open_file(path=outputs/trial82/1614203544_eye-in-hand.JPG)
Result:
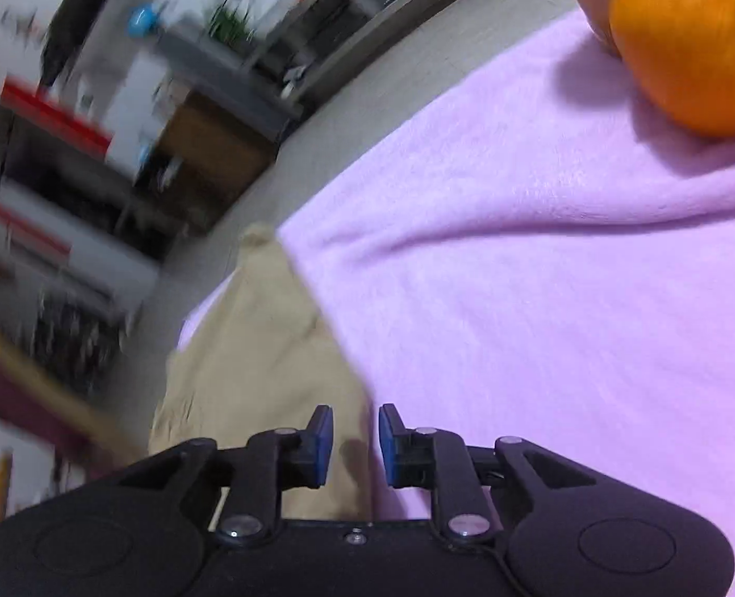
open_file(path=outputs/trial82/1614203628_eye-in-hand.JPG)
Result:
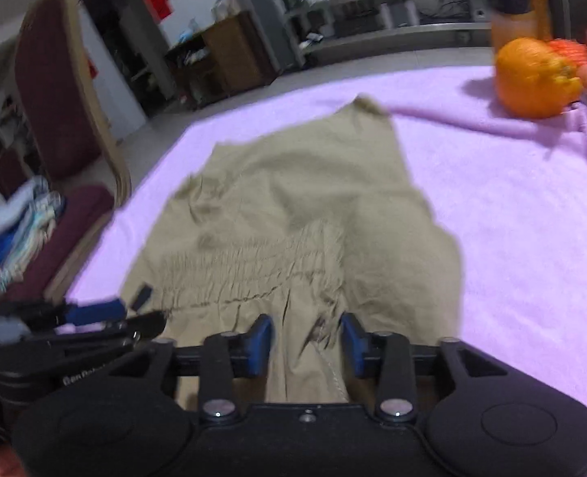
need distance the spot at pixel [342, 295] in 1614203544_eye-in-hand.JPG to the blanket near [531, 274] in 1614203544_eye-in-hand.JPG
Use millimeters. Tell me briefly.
approx 121 millimeters
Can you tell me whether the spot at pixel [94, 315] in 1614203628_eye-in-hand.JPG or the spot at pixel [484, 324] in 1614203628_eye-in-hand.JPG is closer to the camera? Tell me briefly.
Looks like the spot at pixel [484, 324] in 1614203628_eye-in-hand.JPG.
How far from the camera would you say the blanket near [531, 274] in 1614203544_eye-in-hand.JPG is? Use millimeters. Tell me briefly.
Around 145 millimeters.
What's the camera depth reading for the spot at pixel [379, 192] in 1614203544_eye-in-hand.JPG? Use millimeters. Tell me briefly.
It's about 254 millimeters away.
